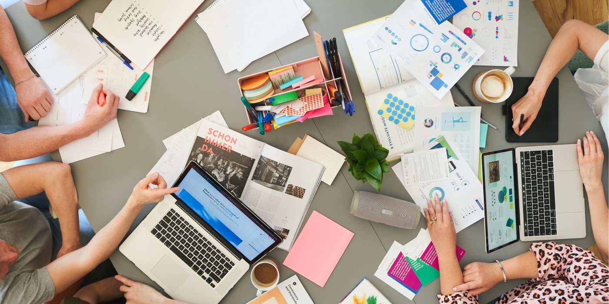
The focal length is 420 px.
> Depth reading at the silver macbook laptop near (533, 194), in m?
1.32 m
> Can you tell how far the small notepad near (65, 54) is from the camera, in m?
1.29 m
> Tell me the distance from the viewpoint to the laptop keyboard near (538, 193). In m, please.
1.32 m
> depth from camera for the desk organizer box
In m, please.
1.26 m
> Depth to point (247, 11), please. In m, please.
1.31 m
